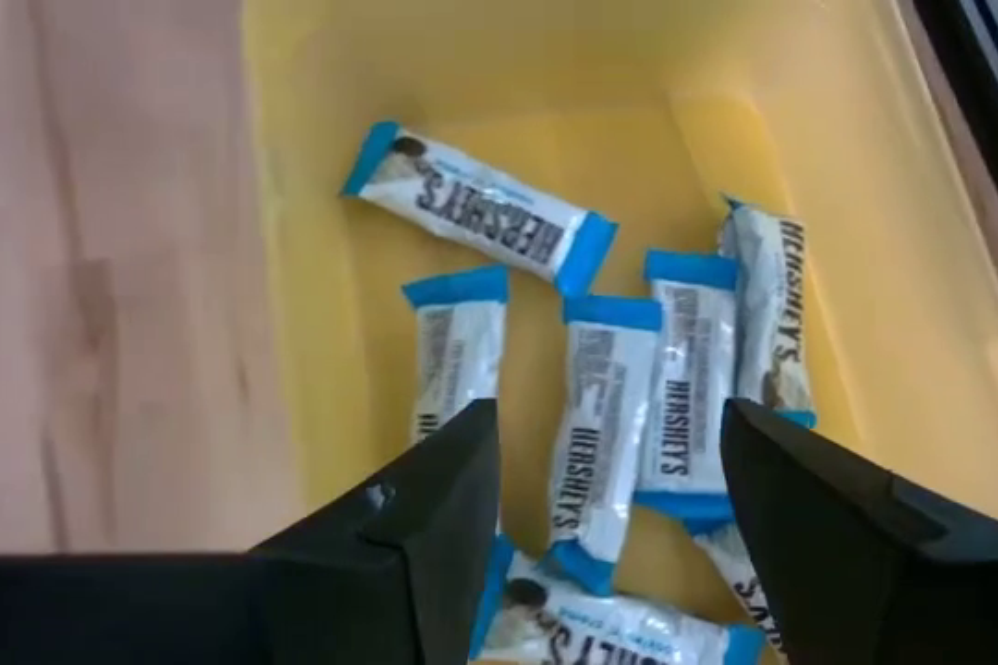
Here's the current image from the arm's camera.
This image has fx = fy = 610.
* **L/R of the translucent yellow rectangular bin at (644, 104) w.r.t. gripper:** Right.
* **forward distance from the jaw tips along the gripper's axis to the translucent yellow rectangular bin at (644, 104):** 15.2 centimeters.
* **the translucent yellow rectangular bin at (644, 104) up/down from approach axis (gripper frame):** Up 5.5 centimeters.
